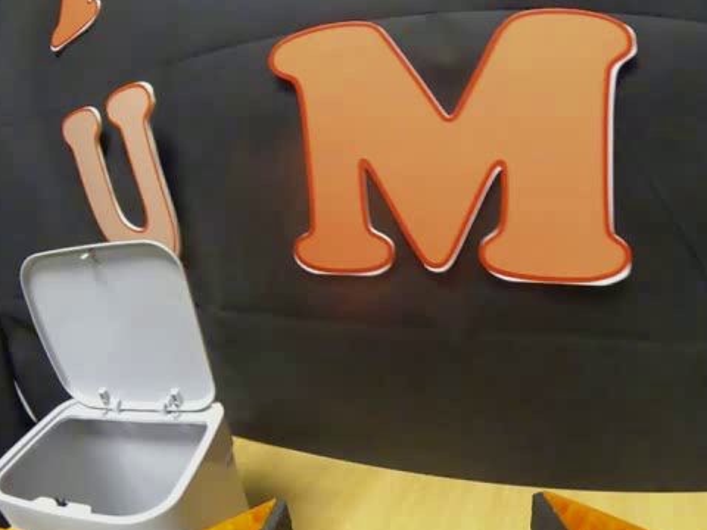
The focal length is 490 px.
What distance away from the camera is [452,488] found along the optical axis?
0.571m

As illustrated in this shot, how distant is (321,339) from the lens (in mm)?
554

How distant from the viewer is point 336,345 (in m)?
0.548

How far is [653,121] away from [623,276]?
15.9 cm

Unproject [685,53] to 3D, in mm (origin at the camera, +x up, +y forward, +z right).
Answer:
(216, 299, 265)

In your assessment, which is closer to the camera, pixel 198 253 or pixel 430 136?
pixel 430 136

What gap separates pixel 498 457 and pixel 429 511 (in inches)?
4.69

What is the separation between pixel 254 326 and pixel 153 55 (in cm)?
40.2

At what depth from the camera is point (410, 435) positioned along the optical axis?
555 mm

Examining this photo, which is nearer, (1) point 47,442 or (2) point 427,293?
(1) point 47,442

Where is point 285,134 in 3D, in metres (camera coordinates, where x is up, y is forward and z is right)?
(0.151, 0.473, -0.069)

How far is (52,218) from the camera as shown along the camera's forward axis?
682 millimetres

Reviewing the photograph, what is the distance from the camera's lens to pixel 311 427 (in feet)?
2.020

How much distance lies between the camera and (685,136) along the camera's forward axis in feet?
1.066

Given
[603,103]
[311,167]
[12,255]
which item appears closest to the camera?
[603,103]

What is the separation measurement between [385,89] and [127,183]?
0.367 m

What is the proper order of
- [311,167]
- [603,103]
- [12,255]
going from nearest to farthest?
1. [603,103]
2. [311,167]
3. [12,255]

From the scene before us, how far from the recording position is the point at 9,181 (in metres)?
0.703

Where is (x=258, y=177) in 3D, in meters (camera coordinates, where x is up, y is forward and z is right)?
(0.108, 0.501, -0.100)

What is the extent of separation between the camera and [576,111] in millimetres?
353

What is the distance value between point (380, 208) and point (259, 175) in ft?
0.447

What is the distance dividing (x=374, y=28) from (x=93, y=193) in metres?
0.452

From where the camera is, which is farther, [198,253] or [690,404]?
[198,253]
